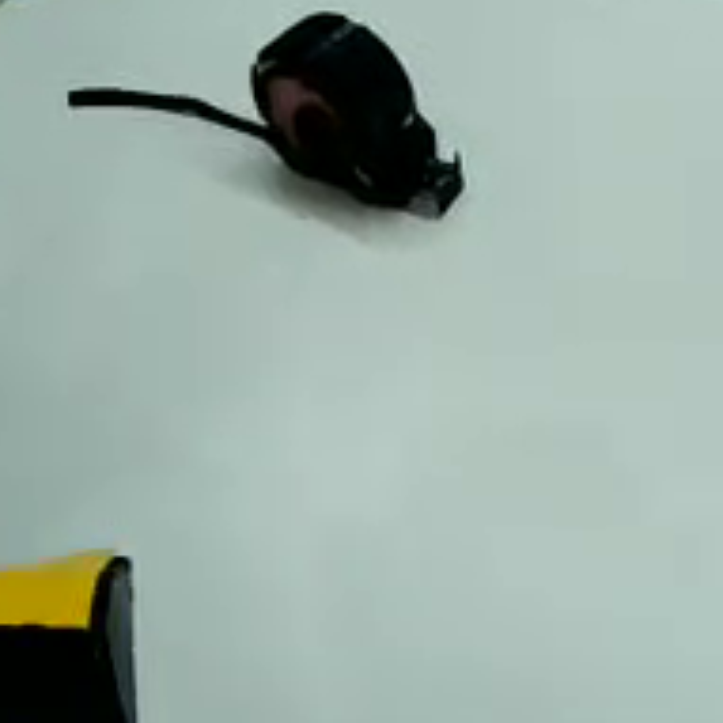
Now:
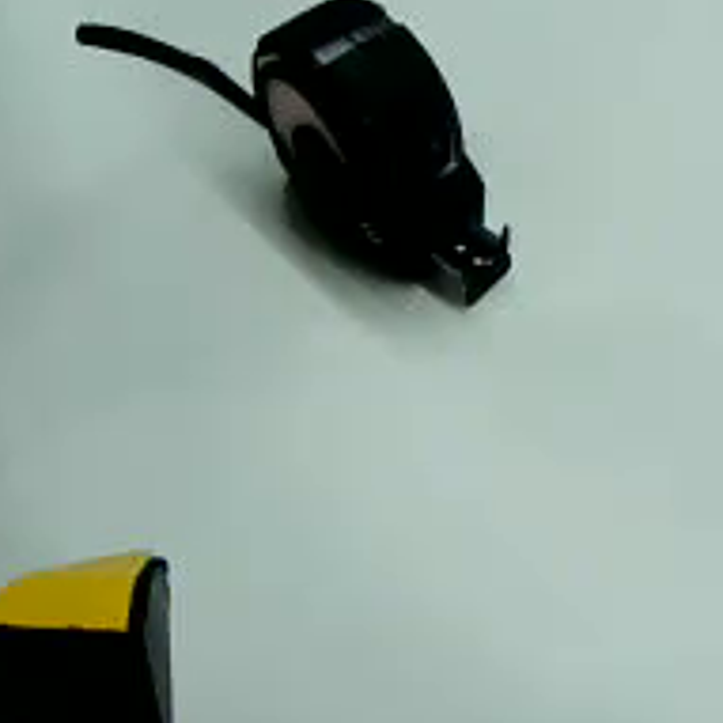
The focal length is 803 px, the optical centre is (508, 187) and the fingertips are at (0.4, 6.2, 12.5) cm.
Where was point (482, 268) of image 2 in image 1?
[445, 187]
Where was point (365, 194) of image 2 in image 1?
[355, 148]
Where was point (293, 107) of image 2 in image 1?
[292, 96]
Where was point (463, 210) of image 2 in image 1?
[423, 151]
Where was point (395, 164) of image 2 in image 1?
[374, 121]
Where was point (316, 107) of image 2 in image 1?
[314, 89]
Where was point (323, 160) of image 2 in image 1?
[320, 131]
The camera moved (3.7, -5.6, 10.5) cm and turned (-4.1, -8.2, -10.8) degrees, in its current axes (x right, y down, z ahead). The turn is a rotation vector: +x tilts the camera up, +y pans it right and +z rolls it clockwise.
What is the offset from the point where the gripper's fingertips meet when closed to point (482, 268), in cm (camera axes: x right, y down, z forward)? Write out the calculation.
Match in image 1: (445, 187)
Lens distortion: small
Corrected for the turn = (445, 187) rotated by (4.1, 8.2, 10.8) degrees = (566, 129)
Parallax in y = 129 - 268 = -139 px
Pixels from centre = 129 - 187 = -58 px
Depth = (focal length * move down - pixels from centre * move ahead) / parallax = (803 * (-5.6) - (-58) * 10.5) / (-139) = (-4496.8 - (-609)) / (-139) = -3887.8 / (-139) = 28.0 cm
Right of the camera = (x - centre x) * depth / focal length = (482 - 508) * 28.0 / 803 = -0.9 cm
Down from the camera = (y - centre y) * depth / focal length = (268 - 187) * 28.0 / 803 = 2.8 cm
From the fingertips = (right, down, depth) - fingertips = (-0.9, 2.8, 28.0) - (0.4, 6.2, 12.5) = (-1.3, -3.4, 15.5) cm
Between the fingers? no
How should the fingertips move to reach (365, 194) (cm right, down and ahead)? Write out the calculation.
Match in image 1: (355, 148)
Lens distortion: small
Corrected for the turn = (355, 148) rotated by (4.1, 8.2, 10.8) degrees = (486, 74)
Parallax in x = 486 - 365 = 121 px
Pixels from centre = 486 - 508 = -22 px
Depth = (focal length * move right - pixels from centre * move ahead) / parallax = (803 * 3.7 - (-22) * 10.5) / 121 = (2971.1 - (-231)) / 121 = 3202.1 / 121 = 26.5 cm
Right of the camera = (x - centre x) * depth / focal length = (365 - 508) * 26.5 / 803 = -4.7 cm
Down from the camera = (y - centre y) * depth / focal length = (194 - 187) * 26.5 / 803 = 0.2 cm
From the fingertips = (right, down, depth) - fingertips = (-4.7, 0.2, 26.5) - (0.4, 6.2, 12.5) = (-5.1, -6.0, 14.0) cm
Between the fingers? no
